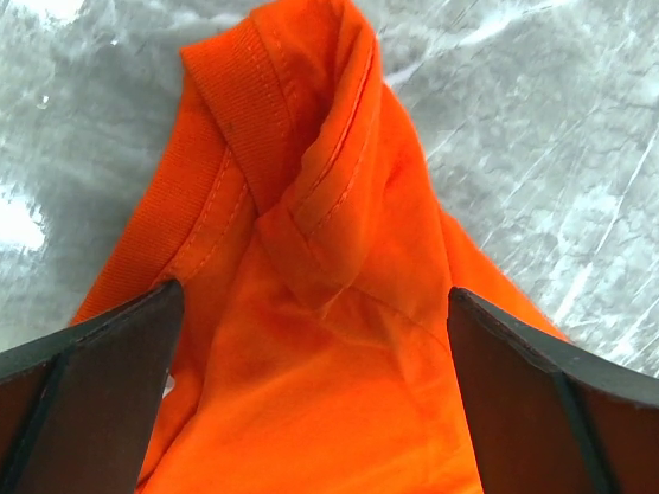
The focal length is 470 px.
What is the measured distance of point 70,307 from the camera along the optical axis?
0.471 feet

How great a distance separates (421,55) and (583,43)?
0.070 metres

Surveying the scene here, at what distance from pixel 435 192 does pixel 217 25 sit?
3.72 inches

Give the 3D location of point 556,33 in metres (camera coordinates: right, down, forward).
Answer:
(0.083, -0.078, 0.167)

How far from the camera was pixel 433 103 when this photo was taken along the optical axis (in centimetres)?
16.0

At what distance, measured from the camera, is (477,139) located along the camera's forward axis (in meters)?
0.172

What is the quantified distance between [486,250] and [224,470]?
0.445 ft

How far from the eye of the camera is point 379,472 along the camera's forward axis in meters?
0.209

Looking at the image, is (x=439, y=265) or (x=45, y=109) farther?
(x=439, y=265)

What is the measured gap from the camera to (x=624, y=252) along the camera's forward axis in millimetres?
225

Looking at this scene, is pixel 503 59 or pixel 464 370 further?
pixel 503 59

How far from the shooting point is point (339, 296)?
0.162 m

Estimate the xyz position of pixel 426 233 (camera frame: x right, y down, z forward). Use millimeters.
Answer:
(34, -5, 162)

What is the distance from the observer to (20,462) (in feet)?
0.245

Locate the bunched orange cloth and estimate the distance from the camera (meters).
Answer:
[321, 403], 0.183 meters

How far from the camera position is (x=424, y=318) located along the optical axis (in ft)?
0.570

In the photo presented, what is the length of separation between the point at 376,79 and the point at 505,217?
0.091 metres

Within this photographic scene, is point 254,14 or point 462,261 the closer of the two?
point 254,14
